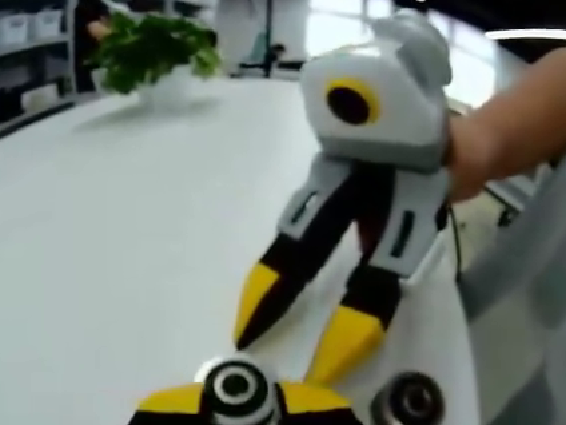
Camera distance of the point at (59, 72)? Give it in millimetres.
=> 1857 mm
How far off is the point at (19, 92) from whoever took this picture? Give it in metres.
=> 1.283 m
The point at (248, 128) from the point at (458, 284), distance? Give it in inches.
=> 17.9 in
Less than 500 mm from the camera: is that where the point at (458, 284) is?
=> yes
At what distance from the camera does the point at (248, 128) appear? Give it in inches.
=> 21.5 in
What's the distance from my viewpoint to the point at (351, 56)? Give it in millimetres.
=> 117 mm
